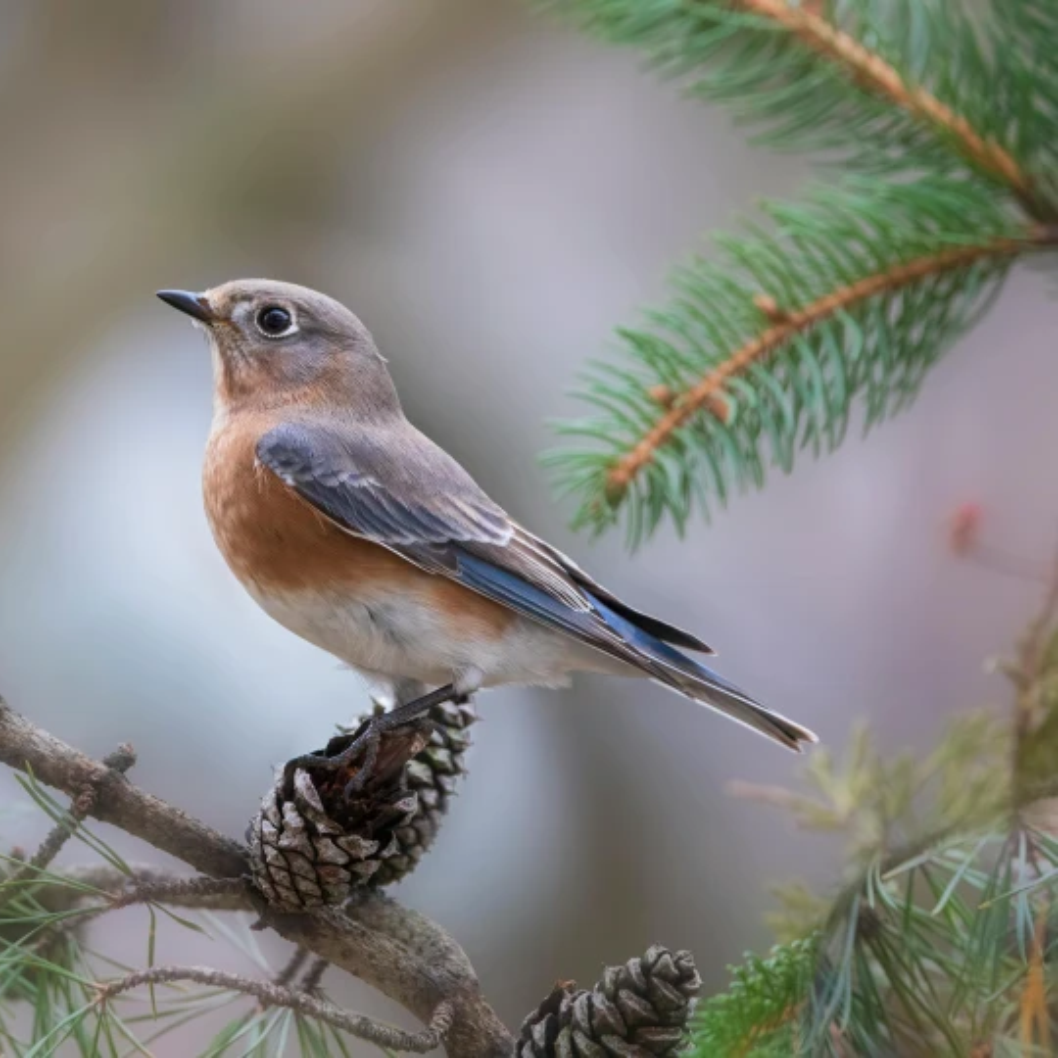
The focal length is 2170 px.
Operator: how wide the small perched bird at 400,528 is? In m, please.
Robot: 0.051 m, roughly.
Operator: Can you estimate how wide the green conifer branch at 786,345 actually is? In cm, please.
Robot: Looks like 4.8 cm.
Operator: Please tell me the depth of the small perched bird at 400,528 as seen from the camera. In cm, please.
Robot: Roughly 48.2 cm from the viewpoint.
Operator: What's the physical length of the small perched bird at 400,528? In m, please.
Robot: I'd put the small perched bird at 400,528 at 0.175 m.
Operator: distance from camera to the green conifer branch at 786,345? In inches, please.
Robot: Maybe 18.0 in.
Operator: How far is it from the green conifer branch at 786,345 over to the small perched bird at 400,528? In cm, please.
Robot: About 9.2 cm.
